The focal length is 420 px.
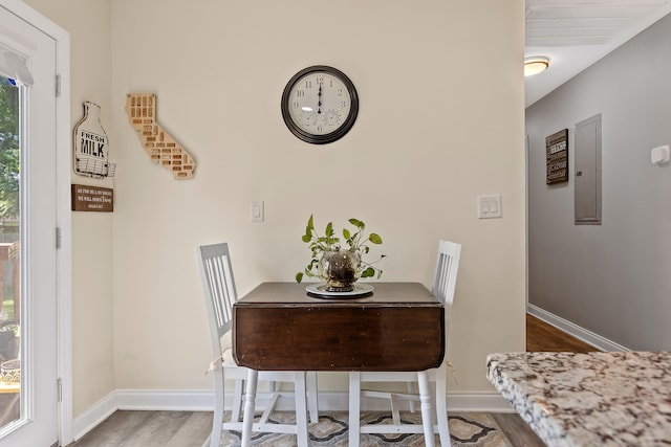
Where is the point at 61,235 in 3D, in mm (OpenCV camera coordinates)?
(-1257, 53, 1946)

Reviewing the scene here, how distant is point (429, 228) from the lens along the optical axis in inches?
90.4

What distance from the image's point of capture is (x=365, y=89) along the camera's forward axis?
2314 millimetres

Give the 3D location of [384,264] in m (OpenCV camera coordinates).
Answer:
(0.26, 0.22, 2.31)

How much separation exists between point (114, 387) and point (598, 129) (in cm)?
385

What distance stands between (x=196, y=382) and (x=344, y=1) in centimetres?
226

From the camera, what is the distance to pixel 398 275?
7.57 ft

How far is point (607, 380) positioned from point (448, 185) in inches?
71.9

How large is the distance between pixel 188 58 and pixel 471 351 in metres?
2.25

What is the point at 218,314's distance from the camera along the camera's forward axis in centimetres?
194

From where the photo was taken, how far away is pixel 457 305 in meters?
2.31

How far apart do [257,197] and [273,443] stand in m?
1.24

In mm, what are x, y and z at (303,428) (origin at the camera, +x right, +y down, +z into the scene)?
(-131, 840, 1736)

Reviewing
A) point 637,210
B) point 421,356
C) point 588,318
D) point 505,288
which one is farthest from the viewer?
point 588,318

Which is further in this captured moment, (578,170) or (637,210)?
(578,170)

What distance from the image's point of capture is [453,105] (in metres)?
2.29

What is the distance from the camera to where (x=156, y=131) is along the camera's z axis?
2.34 m

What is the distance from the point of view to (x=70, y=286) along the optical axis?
6.56ft

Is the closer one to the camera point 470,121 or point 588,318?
point 470,121

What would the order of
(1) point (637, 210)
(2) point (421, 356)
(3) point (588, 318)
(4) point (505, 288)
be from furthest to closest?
(3) point (588, 318) → (1) point (637, 210) → (4) point (505, 288) → (2) point (421, 356)

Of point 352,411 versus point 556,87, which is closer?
point 352,411

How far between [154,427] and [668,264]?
3.15m

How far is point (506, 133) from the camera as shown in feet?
7.48
